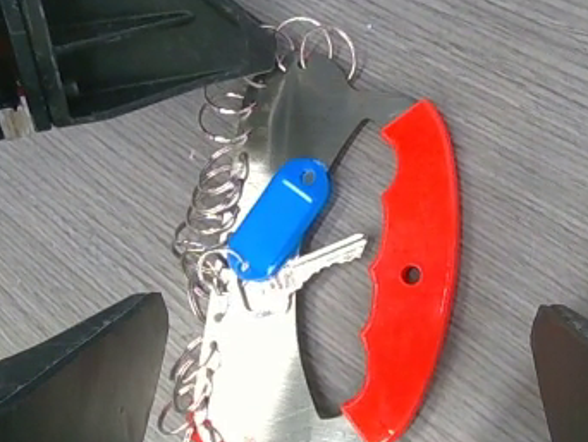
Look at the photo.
How far into the scene is the surface at (399, 336), counting from the camera in inches? Number only.
=> 8.6
How far back from the lens is the surface at (171, 382) in inches? Number only.
=> 10.4
Is the gap between the camera and the surface at (446, 116) smaller than 3.8 inches?
=> no
Where along the depth axis is the surface at (61, 73), counting from the camera in inches? Number only.
=> 8.2
How far would I have to move to get from the surface at (363, 153) to the surface at (446, 116) in a straight line in inches? Number only.
=> 1.3
